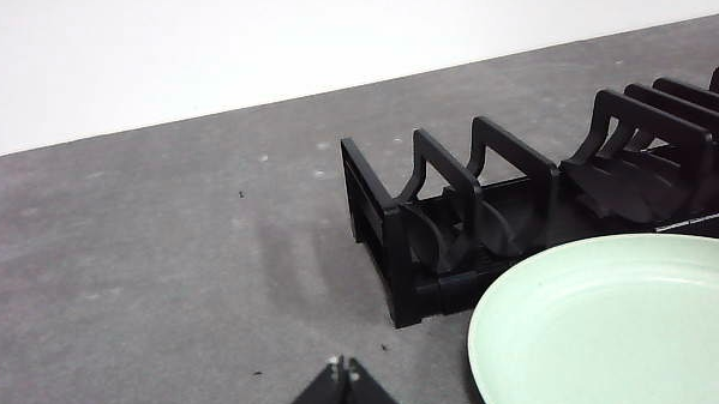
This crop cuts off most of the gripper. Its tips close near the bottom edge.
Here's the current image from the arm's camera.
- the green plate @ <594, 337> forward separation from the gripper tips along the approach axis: 6.2 inches.
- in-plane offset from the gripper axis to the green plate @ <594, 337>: Right 5.3 inches, down 2.7 inches.
